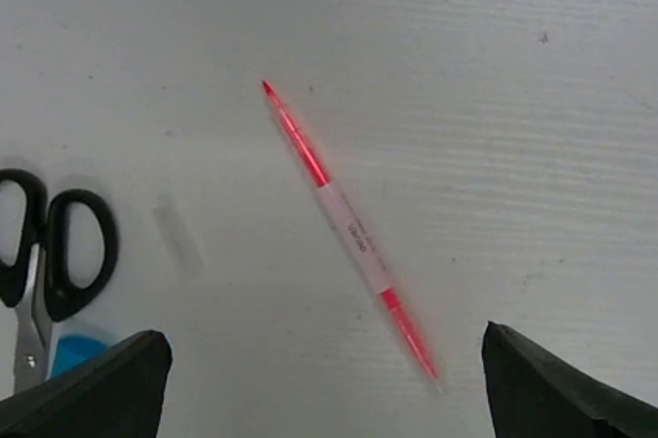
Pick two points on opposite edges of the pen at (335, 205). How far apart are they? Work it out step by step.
Real size ≈ 14.1 cm
Endpoints: (262, 82), (437, 376)
Apparent size = √((437 - 262)² + (376 - 82)²) = 342 px
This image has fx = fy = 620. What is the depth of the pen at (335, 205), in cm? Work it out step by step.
Distance from the camera = focal length · real size / apparent size = 620 · 14.1 / 342 = 25.6 cm
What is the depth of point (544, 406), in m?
0.10
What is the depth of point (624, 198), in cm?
23.6
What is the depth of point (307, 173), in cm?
24.5
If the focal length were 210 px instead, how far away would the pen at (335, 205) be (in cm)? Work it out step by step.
Distance from the camera = focal length · real size / apparent size = 210 · 14.1 / 342 = 8.7 cm
